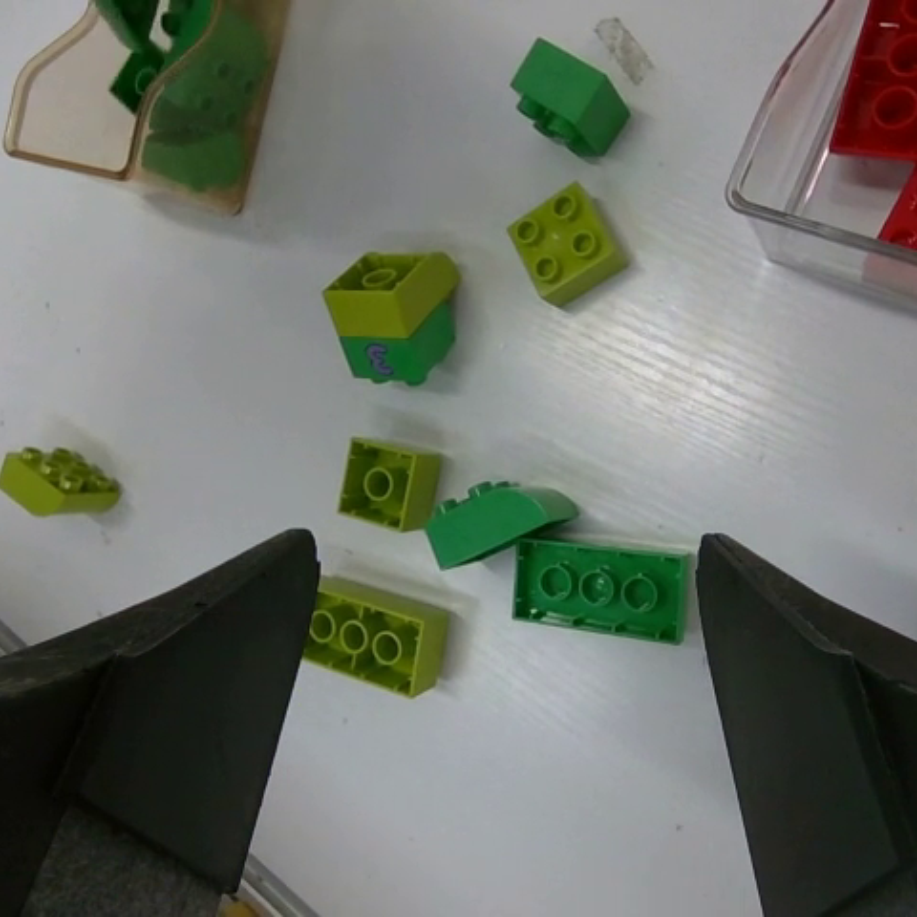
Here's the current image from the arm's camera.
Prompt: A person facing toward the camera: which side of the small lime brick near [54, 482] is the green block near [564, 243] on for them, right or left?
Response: left

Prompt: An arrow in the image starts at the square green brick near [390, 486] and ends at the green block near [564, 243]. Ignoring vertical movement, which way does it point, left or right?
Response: right

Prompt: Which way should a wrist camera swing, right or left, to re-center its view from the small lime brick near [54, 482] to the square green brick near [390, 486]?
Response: right

